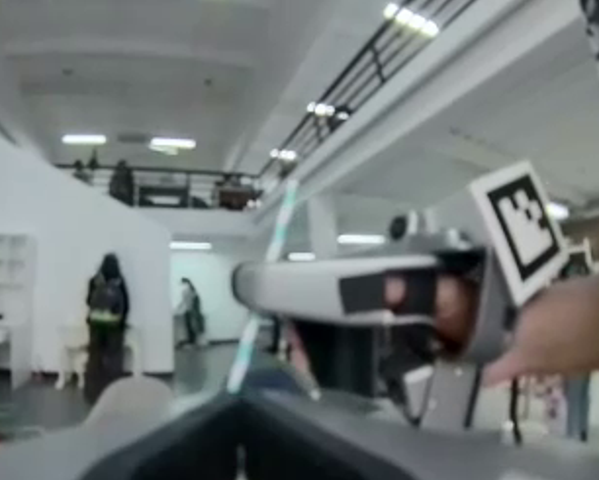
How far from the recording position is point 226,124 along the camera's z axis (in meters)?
7.63

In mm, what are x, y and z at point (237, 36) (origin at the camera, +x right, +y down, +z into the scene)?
(-1034, -3952, 4967)

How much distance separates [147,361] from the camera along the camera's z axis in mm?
3280

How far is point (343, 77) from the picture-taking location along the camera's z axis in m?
3.28

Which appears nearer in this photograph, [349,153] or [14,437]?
[14,437]

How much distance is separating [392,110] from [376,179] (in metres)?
1.38

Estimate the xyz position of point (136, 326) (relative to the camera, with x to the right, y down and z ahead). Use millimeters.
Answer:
(-2048, 1118, 3280)

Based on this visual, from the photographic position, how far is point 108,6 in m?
3.61

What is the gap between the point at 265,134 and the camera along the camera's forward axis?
7.03 m

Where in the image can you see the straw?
(284, 222)

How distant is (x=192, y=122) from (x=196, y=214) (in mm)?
3566

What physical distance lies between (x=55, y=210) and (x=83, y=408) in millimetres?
2469

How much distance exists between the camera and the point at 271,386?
3.393 feet

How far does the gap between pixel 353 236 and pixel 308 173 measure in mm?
2479

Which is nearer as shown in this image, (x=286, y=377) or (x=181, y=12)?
(x=286, y=377)

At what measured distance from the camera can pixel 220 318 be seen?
5.83m

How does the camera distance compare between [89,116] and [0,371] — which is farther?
[89,116]

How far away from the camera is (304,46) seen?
4271mm
